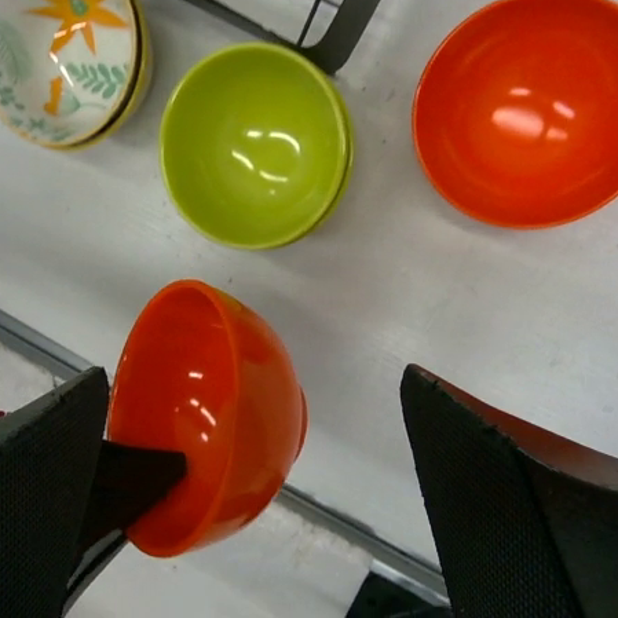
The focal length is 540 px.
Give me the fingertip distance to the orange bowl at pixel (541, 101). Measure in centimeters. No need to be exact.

Right now, the orange bowl at pixel (541, 101) is 23 centimeters from the gripper tips.

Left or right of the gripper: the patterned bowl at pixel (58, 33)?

With the gripper as reference, the patterned bowl at pixel (58, 33) sits to the left.

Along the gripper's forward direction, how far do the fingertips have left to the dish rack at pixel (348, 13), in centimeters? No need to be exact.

Depth-wise, along the approach, the dish rack lies in front of the fingers by 26 centimeters.

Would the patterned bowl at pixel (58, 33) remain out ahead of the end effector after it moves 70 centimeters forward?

no

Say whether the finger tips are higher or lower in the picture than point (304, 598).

The finger tips are higher in the picture.

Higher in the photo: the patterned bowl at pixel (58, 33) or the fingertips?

In the photo, the patterned bowl at pixel (58, 33) appears higher than the fingertips.

